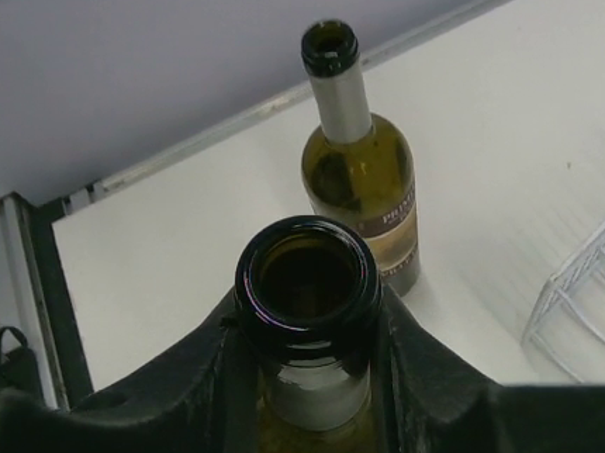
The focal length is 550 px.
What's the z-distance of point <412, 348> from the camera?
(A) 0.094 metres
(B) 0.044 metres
A
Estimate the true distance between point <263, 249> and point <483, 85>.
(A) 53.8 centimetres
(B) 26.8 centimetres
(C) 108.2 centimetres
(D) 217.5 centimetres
A
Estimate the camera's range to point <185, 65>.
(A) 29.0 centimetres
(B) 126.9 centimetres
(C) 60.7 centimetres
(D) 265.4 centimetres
C
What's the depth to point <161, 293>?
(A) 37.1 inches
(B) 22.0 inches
B
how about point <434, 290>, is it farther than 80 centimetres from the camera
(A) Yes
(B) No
B
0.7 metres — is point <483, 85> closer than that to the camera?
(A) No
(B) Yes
B
